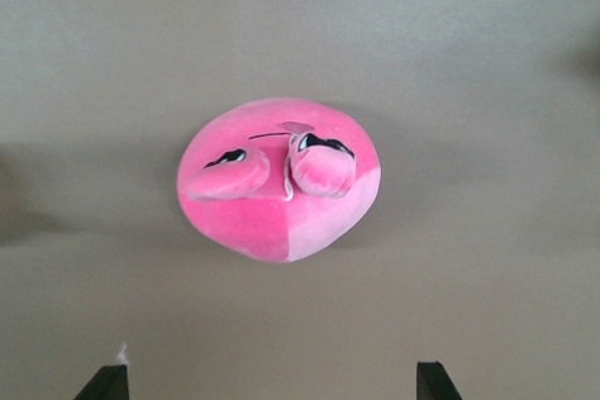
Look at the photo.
Estimate how far from the lens the pink toy at 281,174 is. (in millimeters) Roughly is fine. Tell me briefly.
Answer: It's about 373 mm away.
How much higher or lower than the tool line is the pink toy at 281,174, as seen by the wrist camera? (in millimeters) Roughly is fine. Tell me briefly.
Answer: Around 50 mm up, I think.
